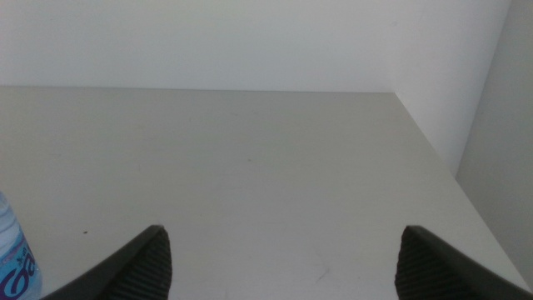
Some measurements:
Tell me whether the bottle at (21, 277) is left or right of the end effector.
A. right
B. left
B
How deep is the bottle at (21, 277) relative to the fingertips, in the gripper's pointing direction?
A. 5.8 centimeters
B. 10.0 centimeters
B
